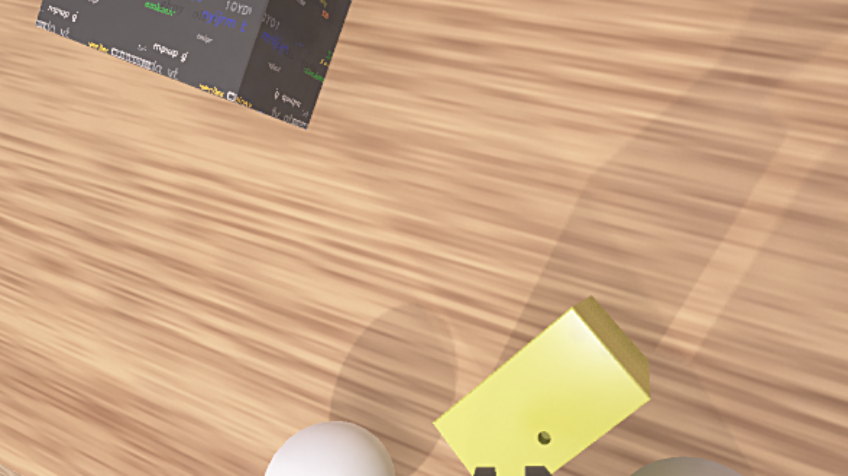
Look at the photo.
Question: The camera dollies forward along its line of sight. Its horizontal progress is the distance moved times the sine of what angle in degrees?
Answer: Around 22 deg

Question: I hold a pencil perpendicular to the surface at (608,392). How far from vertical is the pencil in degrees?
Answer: Around 0 deg

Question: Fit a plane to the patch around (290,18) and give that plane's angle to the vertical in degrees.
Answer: Around 0 deg

